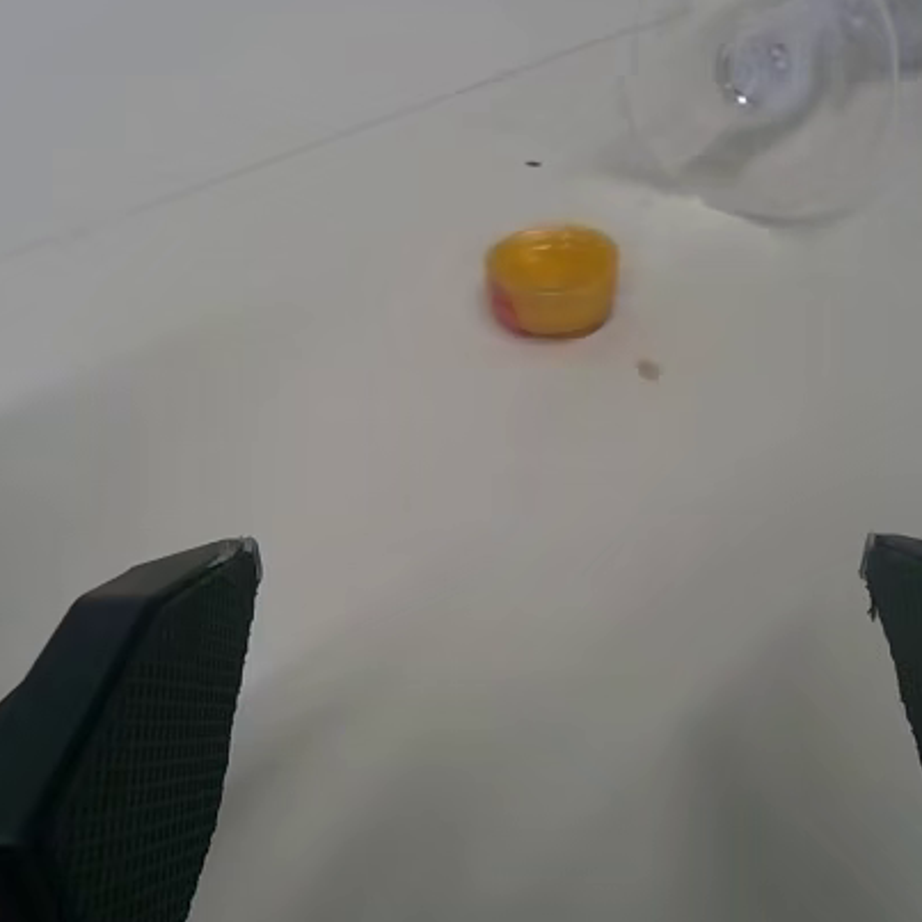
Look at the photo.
To grasp the cap, what opening width is needed?
[A] 0.028 metres
[B] 0.017 metres
-> A
distance from camera to the cap?
[A] 0.302 metres
[B] 0.202 metres
-> B
